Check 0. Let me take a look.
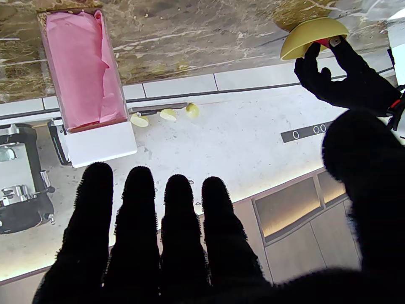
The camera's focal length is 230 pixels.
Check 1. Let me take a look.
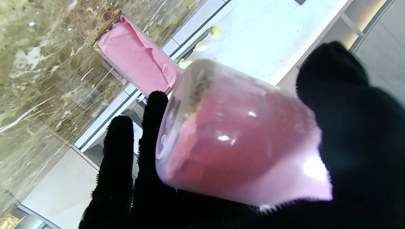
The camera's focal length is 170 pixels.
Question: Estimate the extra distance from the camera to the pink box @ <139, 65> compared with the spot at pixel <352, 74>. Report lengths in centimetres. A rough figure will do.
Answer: Looks like 16 cm.

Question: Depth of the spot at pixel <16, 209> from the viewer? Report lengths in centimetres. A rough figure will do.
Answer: I'd estimate 52 cm.

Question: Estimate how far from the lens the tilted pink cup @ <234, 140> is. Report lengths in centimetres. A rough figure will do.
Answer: I'd say 7 cm.

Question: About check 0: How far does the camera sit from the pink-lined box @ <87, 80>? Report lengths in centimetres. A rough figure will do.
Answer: I'd say 20 cm.

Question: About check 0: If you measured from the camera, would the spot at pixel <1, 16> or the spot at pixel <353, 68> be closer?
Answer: The spot at pixel <1, 16>, I think.

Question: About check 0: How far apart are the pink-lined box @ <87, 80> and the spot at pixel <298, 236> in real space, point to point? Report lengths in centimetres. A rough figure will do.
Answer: About 77 cm, straight-line.

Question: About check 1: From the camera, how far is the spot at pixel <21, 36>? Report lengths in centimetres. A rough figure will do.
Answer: Its depth is about 13 cm.

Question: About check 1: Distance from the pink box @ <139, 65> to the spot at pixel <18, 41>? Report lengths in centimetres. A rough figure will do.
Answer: Somewhere around 11 cm.

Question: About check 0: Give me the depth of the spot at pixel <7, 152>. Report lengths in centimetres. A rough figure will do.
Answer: Approximately 47 cm.

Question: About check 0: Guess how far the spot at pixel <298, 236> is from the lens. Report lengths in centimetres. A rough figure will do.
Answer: Estimated at 76 cm.

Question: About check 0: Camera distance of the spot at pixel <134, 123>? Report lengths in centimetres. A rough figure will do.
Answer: Somewhere near 59 cm.

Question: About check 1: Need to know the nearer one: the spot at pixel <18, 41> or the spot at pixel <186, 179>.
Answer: Closer: the spot at pixel <186, 179>

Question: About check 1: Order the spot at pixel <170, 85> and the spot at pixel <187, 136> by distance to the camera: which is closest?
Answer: The closer one is the spot at pixel <187, 136>.

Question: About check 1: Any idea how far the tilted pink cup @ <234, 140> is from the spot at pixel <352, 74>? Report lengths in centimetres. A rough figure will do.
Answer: Looks like 4 cm.

